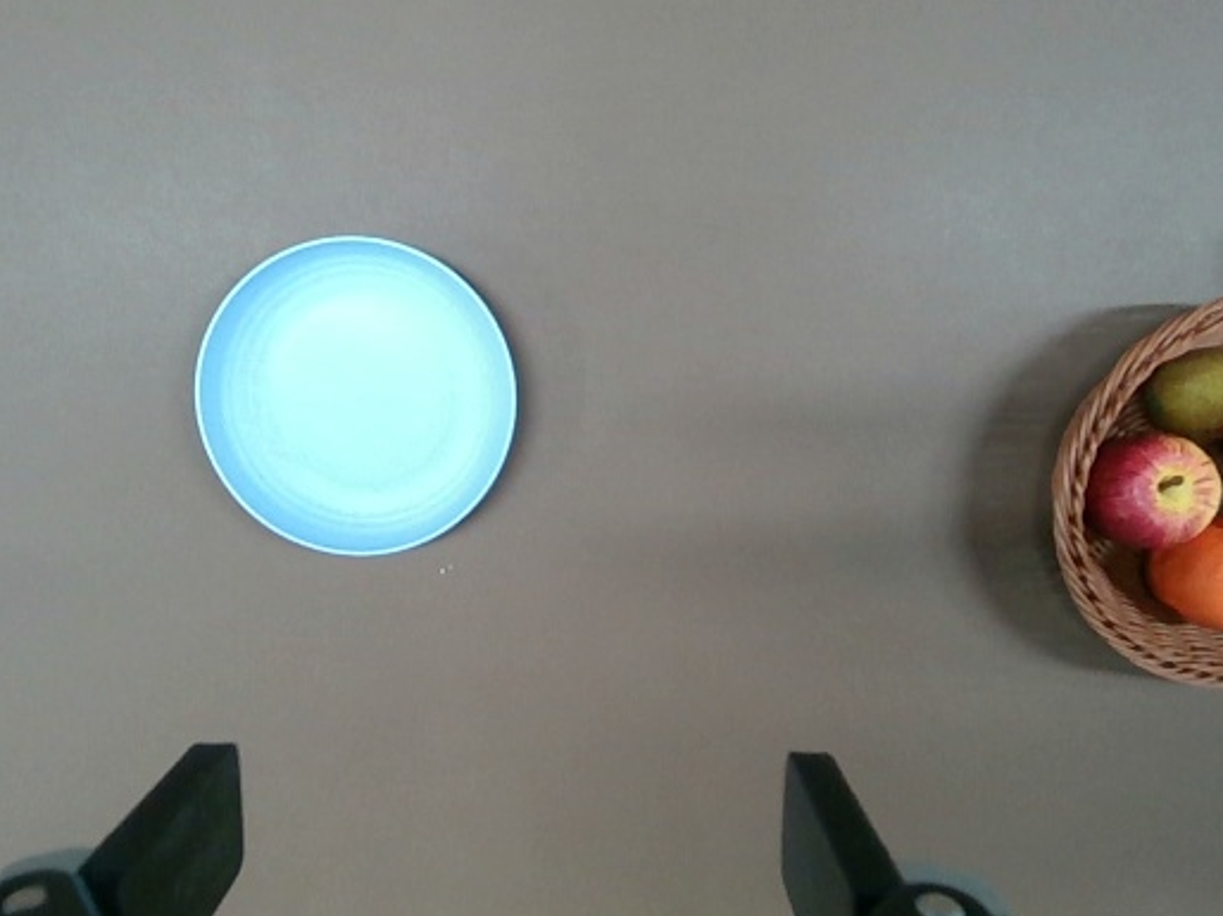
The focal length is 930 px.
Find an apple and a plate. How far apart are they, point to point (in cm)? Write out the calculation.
Apple: at (1152, 484), depth ≈ 54.1 cm
Plate: at (355, 381), depth ≈ 58.7 cm
Difference across the image ≈ 48.5 cm
Depth difference = 58.7 − 54.1 = 4.6 cm
Distance = √(difference across the image² + depth difference²) = √(48.5² + 4.6²) = 48.7 cm
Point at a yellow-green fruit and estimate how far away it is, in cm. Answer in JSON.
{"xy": [1207, 389], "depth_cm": 53.9}
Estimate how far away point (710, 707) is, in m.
0.633
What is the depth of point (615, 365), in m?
0.596
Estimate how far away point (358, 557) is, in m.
0.612
